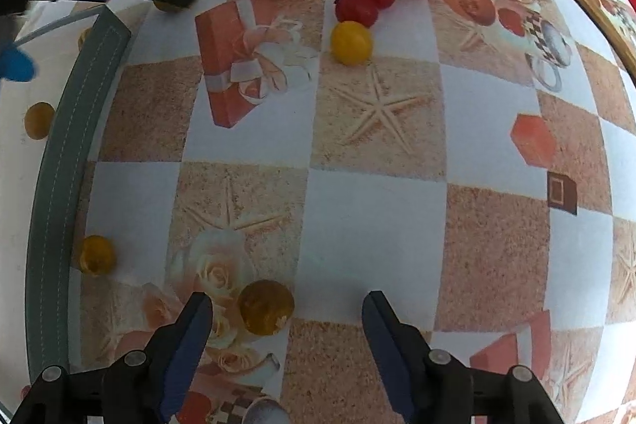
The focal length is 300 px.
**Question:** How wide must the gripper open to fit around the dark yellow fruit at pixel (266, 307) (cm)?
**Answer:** 2.2 cm

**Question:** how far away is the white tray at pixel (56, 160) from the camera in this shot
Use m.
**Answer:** 0.131 m

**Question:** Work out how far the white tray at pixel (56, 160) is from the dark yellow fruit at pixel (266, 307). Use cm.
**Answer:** 13.8 cm

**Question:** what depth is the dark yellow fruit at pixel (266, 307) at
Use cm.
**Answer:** 11.3 cm

